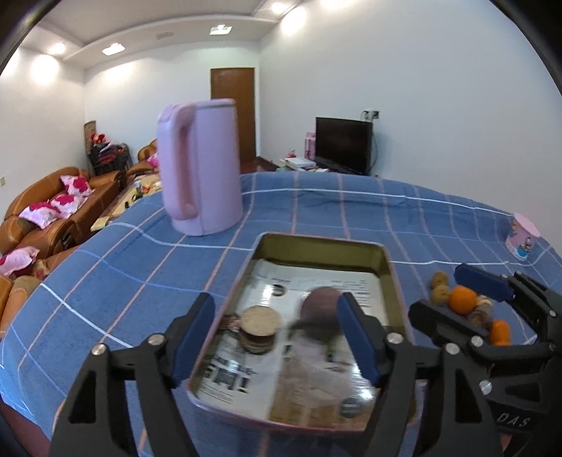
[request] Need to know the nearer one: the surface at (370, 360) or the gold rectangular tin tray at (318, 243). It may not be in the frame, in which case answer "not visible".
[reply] the surface at (370, 360)
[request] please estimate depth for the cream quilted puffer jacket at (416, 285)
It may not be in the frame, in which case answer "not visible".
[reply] not visible
